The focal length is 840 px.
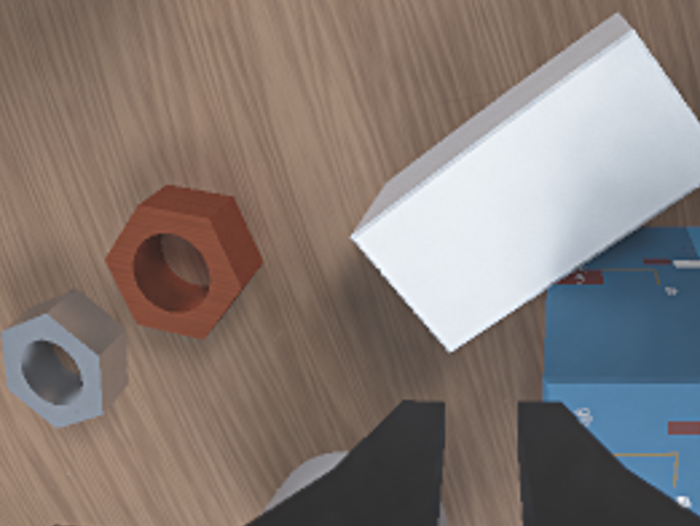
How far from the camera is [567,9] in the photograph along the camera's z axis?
0.209m

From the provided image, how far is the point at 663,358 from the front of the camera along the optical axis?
154mm

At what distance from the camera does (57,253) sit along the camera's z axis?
274mm

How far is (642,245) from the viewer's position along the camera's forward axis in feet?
0.692

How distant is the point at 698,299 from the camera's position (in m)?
0.177

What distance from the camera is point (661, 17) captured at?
204 mm

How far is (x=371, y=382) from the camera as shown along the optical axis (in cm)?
26.4
